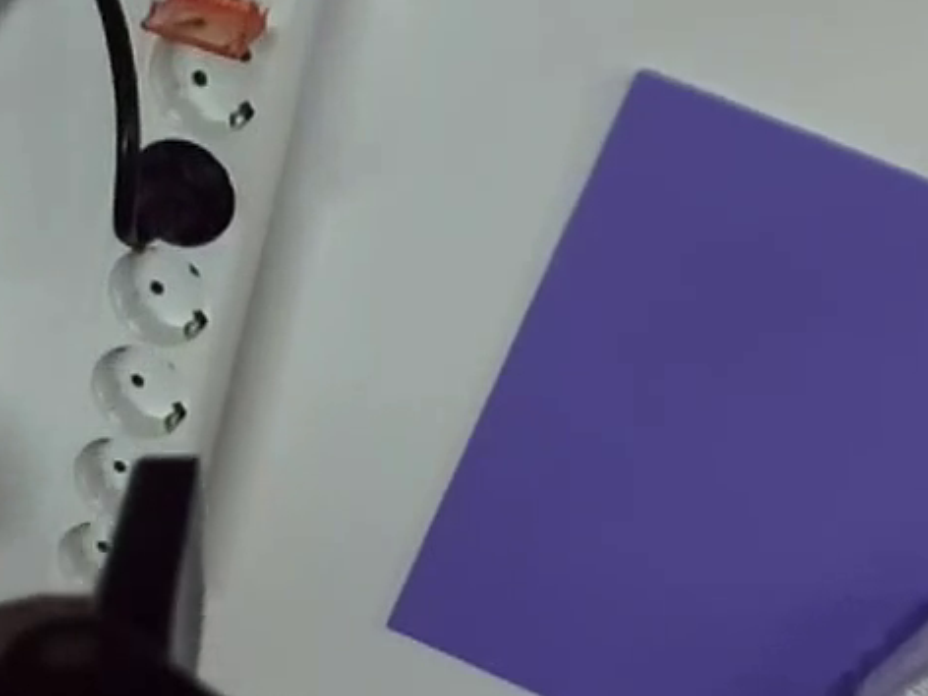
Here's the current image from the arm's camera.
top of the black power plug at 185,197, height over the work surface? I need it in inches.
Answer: 1.8 inches
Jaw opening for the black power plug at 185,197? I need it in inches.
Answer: 1.3 inches
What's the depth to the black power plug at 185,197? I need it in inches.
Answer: 19.1 inches
